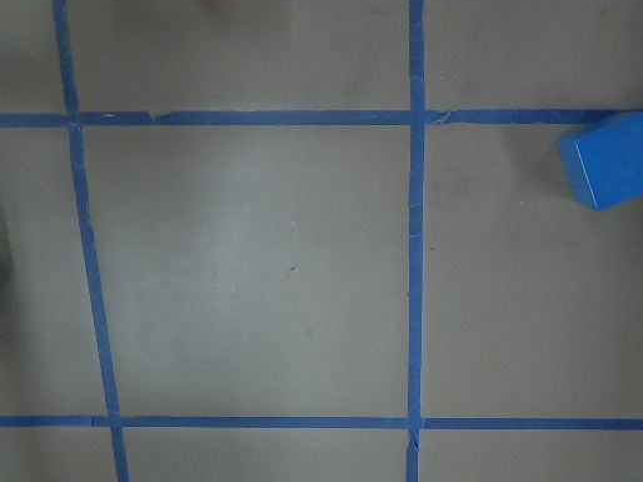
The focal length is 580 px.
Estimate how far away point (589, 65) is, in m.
0.401
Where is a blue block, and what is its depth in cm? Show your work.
Position in the image: (613, 160)
Edges: (600, 121), (626, 200)
Size in the image = √((626 - 600)² + (200 - 121)²) = 83 px
Real size ≈ 5.3 cm
Distance from the camera = focal length × real size / size in the image = 580 × 5.3 / 83 = 37.0 cm
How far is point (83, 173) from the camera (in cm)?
42.5
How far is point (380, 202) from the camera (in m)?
0.429
